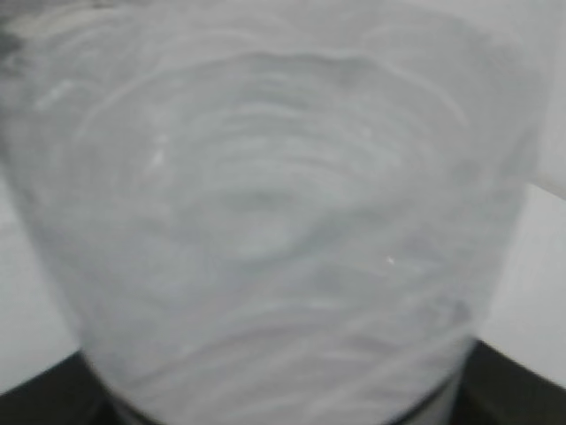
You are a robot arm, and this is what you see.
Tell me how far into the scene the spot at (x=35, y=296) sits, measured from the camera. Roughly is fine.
The spot at (x=35, y=296) lies at roughly 34 centimetres from the camera.
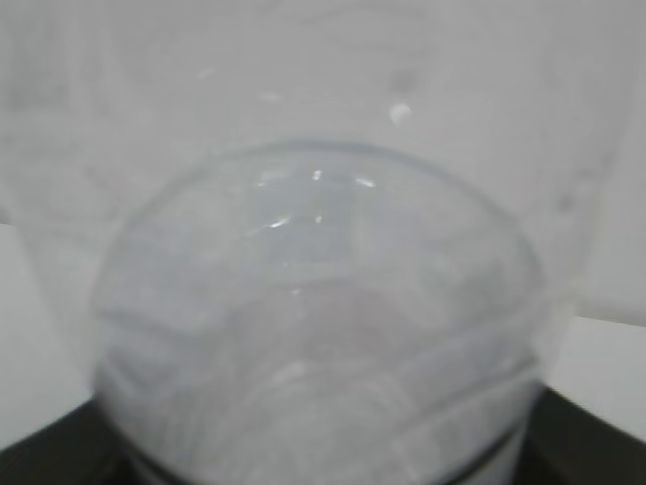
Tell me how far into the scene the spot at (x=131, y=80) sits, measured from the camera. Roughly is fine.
The spot at (x=131, y=80) lies at roughly 30 centimetres from the camera.
